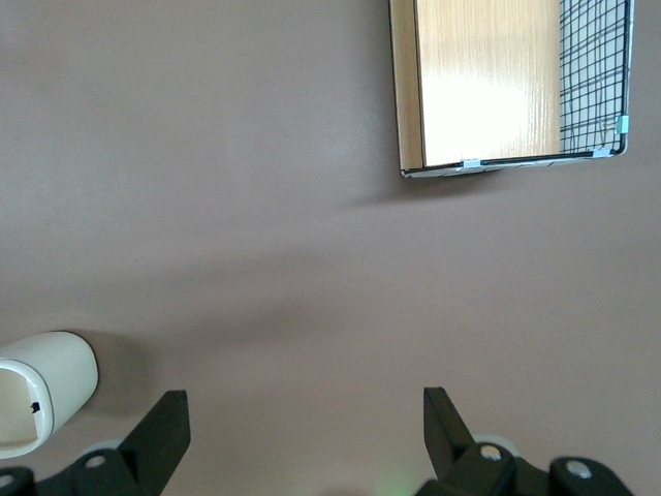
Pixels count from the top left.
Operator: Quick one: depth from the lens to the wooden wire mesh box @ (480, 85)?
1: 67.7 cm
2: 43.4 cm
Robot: 2
